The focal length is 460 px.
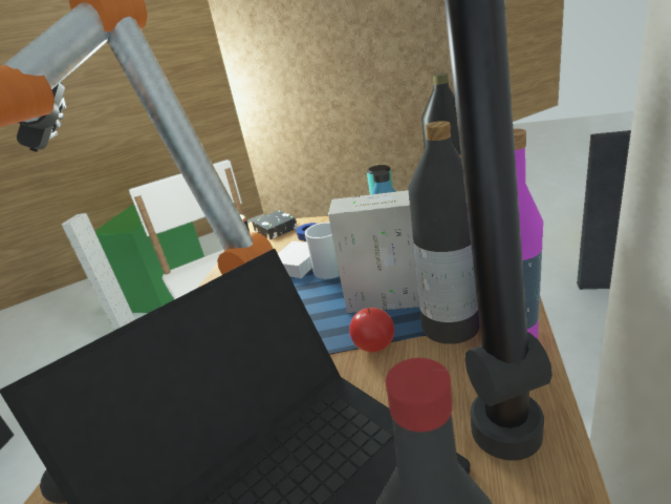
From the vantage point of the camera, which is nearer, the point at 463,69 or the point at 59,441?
the point at 463,69

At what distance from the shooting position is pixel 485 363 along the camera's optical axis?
0.451 meters

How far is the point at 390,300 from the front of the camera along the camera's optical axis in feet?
2.499

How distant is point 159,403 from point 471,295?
0.417 m

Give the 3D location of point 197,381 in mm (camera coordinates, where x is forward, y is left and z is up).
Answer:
(541, 159, -150)

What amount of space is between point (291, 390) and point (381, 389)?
0.120m

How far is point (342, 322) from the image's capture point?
0.762m

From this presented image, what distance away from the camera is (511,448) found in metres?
0.481

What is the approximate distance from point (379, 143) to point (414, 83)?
16.9 cm

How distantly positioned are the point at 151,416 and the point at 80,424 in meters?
0.067

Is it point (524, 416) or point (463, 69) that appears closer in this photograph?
point (463, 69)

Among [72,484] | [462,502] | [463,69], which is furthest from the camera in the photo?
[72,484]

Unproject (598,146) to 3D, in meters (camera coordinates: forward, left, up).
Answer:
(1.842, -1.076, 0.431)

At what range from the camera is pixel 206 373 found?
54.7 cm

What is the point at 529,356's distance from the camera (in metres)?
0.454

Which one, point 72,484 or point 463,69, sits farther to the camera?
point 72,484

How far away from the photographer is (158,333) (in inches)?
20.81

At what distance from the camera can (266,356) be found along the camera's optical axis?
58.9 cm

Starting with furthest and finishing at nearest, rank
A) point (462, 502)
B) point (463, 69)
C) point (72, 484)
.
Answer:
point (72, 484), point (463, 69), point (462, 502)

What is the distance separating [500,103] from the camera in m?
0.368

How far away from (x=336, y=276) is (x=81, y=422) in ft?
1.659

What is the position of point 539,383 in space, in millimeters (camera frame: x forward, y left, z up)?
(459, -207, -134)

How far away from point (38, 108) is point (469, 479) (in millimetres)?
602
